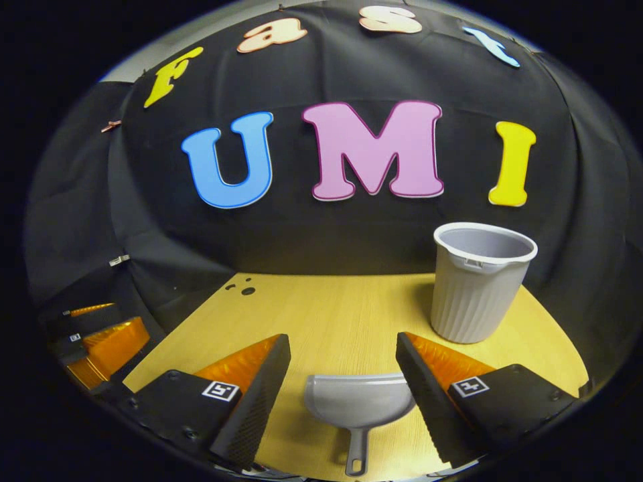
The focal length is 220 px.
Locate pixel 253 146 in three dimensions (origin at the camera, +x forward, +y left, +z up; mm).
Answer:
(487, 179, 275)

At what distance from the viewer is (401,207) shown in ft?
1.64

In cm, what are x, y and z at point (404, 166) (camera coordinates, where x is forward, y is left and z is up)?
(44.7, -18.9, 20.0)

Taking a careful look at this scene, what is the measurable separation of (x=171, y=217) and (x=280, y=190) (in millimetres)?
435

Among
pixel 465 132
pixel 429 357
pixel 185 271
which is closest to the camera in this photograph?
pixel 429 357

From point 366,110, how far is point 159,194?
2.357ft

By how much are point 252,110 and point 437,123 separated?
458 mm

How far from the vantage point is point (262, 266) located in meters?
0.67

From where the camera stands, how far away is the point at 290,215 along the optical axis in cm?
56.6

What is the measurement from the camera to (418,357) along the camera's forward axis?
8.8 centimetres

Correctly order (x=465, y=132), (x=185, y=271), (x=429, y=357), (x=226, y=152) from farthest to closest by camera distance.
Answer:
(x=185, y=271), (x=226, y=152), (x=465, y=132), (x=429, y=357)

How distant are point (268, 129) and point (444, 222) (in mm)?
525

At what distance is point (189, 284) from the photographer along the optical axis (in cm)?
70.8

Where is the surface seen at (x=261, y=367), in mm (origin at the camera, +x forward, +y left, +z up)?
(85, 31, -70)

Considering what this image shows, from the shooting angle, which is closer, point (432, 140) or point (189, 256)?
point (432, 140)

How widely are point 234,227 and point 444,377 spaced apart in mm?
644

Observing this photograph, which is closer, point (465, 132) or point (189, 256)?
point (465, 132)

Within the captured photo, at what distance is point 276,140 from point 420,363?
1.808 ft

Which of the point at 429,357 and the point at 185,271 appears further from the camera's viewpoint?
the point at 185,271

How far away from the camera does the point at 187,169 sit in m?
0.54

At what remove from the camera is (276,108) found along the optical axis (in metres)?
0.43

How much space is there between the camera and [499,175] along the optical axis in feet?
1.31

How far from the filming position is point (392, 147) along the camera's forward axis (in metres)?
0.43
